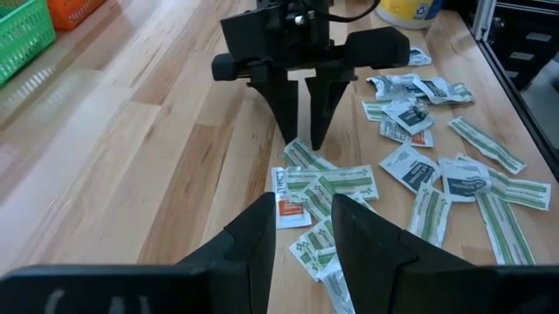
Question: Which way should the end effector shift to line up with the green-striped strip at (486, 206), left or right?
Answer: right

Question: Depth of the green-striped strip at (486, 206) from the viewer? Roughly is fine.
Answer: approximately 27 centimeters

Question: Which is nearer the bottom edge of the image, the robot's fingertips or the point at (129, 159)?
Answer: the robot's fingertips

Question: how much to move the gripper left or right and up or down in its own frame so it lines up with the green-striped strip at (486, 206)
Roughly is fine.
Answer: right: 19 centimeters, down: 8 centimeters

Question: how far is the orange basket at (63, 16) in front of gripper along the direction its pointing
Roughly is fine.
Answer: approximately 31 centimeters

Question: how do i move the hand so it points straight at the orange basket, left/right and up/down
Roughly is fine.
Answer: left: 30 centimeters, up: 11 centimeters

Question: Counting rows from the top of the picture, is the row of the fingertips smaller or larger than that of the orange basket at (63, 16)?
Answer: larger

